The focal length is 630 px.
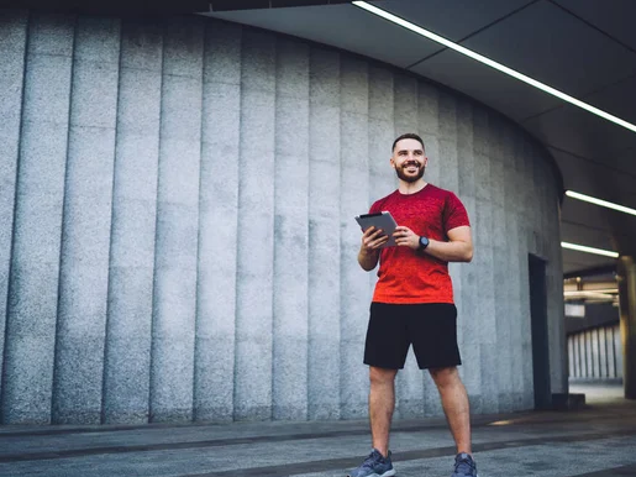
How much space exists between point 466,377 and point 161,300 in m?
4.50

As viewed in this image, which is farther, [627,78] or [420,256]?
[627,78]

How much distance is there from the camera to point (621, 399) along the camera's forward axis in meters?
16.4

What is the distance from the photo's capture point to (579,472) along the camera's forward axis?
3512 millimetres

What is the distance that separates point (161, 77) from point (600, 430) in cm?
621

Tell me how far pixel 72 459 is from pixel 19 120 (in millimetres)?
4186

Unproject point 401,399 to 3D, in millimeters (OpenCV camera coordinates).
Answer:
(1105, 2119, 8261)

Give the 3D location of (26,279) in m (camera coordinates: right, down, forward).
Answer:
(-3.06, 0.43, 6.67)

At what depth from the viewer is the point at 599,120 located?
9.93 m

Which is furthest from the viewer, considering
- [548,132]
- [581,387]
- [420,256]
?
[581,387]

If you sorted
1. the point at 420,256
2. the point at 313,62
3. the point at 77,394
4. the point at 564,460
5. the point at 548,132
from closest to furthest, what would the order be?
1. the point at 420,256
2. the point at 564,460
3. the point at 77,394
4. the point at 313,62
5. the point at 548,132

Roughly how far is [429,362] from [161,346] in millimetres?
4461

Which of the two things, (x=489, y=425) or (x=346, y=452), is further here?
(x=489, y=425)

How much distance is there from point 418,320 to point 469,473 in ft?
2.61

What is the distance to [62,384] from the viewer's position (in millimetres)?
6629

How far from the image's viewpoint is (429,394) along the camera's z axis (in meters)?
8.53

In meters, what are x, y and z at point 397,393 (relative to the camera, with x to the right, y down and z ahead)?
(1.02, 2.01, 8.14)

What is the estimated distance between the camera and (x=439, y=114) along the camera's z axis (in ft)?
30.7

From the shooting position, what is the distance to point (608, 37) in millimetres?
7424

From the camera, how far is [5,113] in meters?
6.89

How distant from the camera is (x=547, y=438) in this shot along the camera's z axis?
18.4ft

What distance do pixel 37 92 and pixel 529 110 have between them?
23.3 feet

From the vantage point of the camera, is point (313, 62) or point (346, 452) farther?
point (313, 62)
